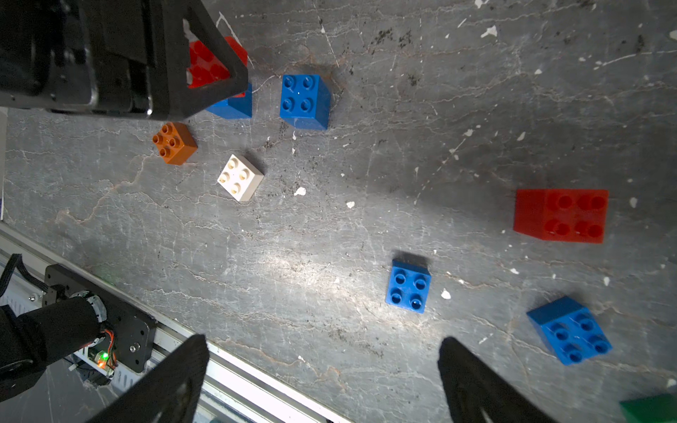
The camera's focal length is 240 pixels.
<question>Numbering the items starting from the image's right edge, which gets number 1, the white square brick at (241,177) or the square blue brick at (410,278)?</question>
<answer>The square blue brick</answer>
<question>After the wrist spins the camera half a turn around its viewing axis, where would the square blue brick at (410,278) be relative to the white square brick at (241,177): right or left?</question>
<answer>Left</answer>
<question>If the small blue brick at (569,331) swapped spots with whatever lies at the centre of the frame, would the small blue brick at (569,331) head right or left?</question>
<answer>Left</answer>
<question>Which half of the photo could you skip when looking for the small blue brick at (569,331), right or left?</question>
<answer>Left</answer>
